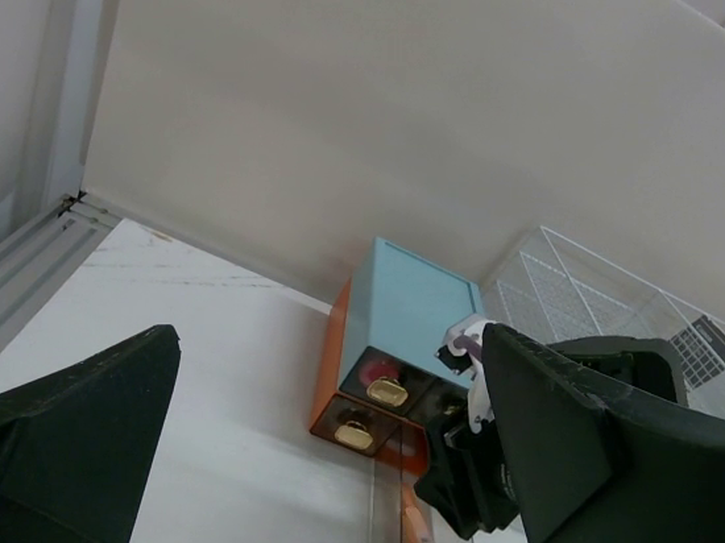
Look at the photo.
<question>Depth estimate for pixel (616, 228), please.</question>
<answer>73.4 cm</answer>
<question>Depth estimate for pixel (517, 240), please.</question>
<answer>74.9 cm</answer>
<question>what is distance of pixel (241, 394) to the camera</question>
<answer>56.4 cm</answer>
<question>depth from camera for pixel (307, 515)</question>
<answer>48.8 cm</answer>
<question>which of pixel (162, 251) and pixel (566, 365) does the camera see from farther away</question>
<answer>Pixel (162, 251)</answer>
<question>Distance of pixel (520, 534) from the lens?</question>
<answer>60.2 cm</answer>
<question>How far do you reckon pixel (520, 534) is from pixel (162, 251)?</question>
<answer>57.3 cm</answer>
